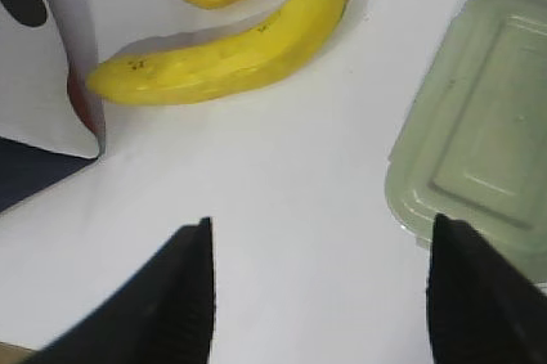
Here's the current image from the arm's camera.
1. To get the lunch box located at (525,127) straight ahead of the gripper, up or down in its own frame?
down
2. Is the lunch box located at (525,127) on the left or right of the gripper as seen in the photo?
right
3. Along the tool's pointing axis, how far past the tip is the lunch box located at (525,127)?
about 18.1 centimeters
